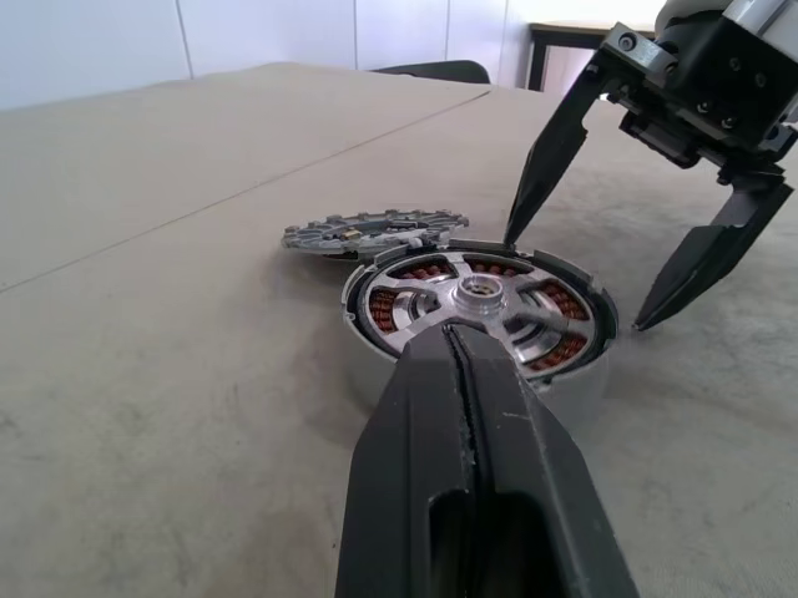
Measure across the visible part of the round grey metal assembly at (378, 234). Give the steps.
Actual span ≈ 8.5 cm
Opposite edges: (283, 244), (461, 227)
Span in pixels = √((461 − 283)² + (244 − 227)²) = 179 px
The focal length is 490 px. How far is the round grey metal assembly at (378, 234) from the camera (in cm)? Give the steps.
Depth = focal length × actual span ÷ span in pixels = 490 × 8.5 ÷ 179 = 23.3 cm
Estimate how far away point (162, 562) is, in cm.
11.7
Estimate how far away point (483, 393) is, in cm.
6.9
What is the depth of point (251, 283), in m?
0.22
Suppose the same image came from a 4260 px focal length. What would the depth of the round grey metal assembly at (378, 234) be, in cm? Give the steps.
Depth = focal length × actual span ÷ span in pixels = 4260 × 8.5 ÷ 179 = 202.3 cm
